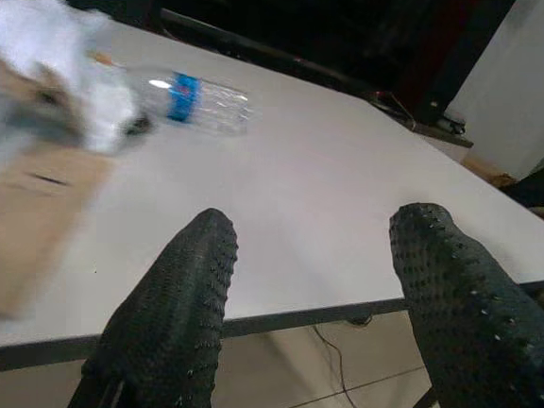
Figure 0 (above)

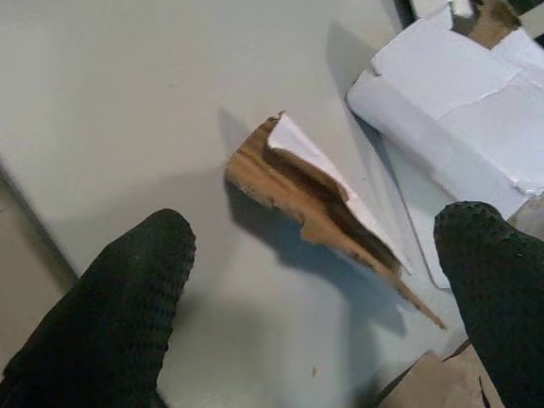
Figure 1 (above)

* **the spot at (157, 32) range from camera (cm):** 12
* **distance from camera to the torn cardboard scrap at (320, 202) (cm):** 13
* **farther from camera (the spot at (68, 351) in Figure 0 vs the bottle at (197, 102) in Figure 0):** bottle at (197, 102) in Figure 0
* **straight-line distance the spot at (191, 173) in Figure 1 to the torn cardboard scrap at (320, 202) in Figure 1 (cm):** 4
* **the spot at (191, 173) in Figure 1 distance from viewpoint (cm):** 12
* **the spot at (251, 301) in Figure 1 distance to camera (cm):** 12
